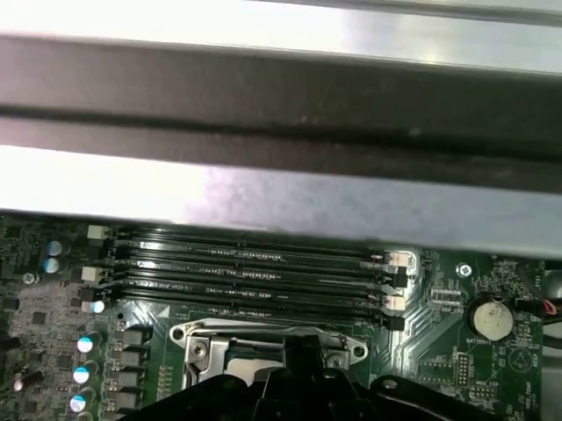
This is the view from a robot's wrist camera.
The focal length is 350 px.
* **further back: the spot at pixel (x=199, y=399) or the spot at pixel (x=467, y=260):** spot at pixel (x=467, y=260)
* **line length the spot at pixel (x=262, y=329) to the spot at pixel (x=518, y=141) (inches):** 6
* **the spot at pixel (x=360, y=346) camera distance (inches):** 7
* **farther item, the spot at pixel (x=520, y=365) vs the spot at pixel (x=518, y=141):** spot at pixel (x=520, y=365)
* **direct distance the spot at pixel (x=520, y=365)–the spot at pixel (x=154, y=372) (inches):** 8
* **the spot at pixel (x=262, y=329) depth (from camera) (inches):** 7
